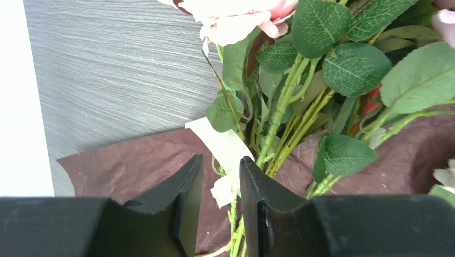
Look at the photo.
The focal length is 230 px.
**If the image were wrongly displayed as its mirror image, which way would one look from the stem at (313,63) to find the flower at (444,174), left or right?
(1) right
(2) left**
2

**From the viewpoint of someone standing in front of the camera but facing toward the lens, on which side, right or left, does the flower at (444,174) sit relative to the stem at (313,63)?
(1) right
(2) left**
2

